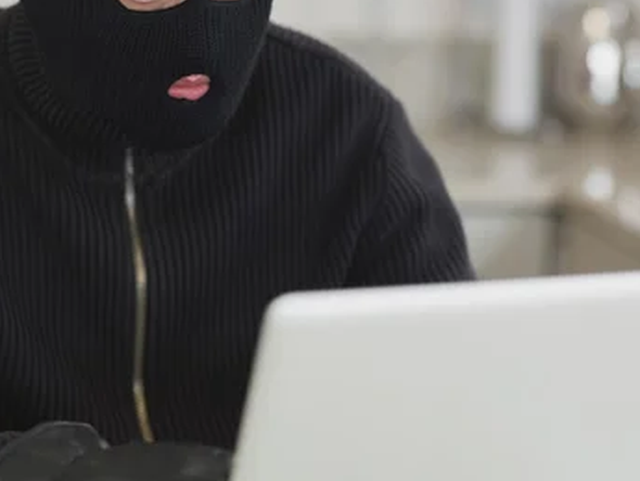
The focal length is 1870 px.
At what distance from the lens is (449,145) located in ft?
10.1

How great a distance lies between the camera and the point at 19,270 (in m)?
1.68

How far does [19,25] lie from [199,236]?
0.25 metres

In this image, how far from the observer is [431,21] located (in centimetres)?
324

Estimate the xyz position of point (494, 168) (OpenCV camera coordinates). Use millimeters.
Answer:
(267, -111, 2882)

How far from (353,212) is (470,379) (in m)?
0.80

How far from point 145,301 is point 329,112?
26cm

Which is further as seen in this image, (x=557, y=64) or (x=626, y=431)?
(x=557, y=64)

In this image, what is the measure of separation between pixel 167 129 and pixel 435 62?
66.4 inches

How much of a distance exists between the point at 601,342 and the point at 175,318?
30.7 inches

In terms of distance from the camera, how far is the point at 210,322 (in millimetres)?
1722

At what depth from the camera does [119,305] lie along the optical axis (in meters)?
1.70

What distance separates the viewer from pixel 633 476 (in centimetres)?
106

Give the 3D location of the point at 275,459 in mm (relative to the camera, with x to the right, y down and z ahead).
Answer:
(-23, 111, 950)

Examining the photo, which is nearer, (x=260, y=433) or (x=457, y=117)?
(x=260, y=433)

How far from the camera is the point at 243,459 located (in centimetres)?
95

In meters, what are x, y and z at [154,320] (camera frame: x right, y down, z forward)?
(-0.15, 0.07, 1.71)

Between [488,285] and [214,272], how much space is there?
0.78m

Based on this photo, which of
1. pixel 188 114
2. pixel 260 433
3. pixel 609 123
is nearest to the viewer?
pixel 260 433

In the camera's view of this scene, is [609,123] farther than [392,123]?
Yes

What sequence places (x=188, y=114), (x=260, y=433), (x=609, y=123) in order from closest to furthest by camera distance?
(x=260, y=433) → (x=188, y=114) → (x=609, y=123)

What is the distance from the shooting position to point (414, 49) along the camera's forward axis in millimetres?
3233

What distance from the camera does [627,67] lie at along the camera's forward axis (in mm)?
3176
